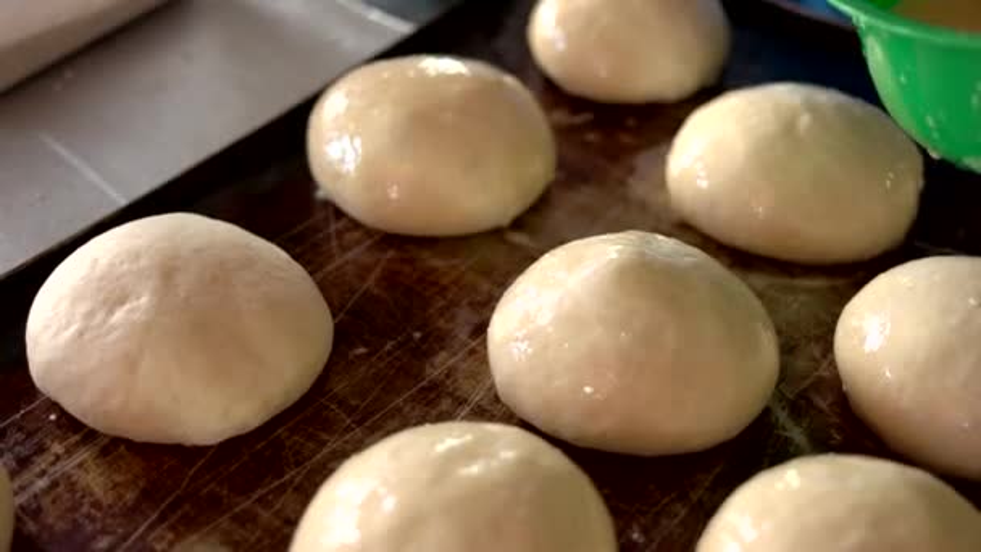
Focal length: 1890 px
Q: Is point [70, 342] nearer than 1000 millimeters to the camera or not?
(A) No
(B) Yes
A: B
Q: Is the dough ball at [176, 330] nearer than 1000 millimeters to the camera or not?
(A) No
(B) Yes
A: B
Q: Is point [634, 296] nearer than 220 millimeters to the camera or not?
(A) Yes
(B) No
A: B
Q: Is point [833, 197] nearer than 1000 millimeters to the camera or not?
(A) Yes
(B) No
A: A
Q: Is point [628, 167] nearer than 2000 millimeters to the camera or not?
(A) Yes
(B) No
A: A
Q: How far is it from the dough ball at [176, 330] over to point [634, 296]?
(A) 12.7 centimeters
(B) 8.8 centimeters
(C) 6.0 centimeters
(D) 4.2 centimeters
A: A
